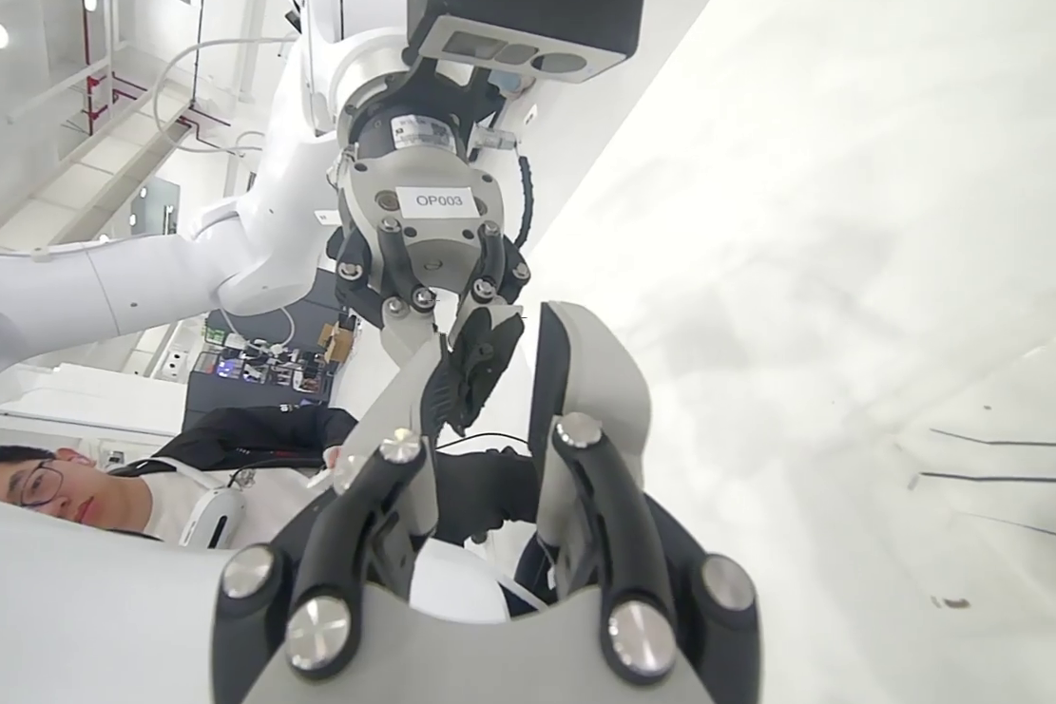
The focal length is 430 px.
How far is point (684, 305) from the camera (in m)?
0.352
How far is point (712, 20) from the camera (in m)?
0.410
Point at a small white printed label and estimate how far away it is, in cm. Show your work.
Pixel: (443, 199)
Endpoints: (399, 203), (475, 203)
Size in pixels = 475 - 399 = 76 px
Physical size ≈ 3.4 cm
Distance = focal length * physical size / size in pixels = 430 * 3.4 / 76 = 19.2 cm
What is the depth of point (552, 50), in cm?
12.7
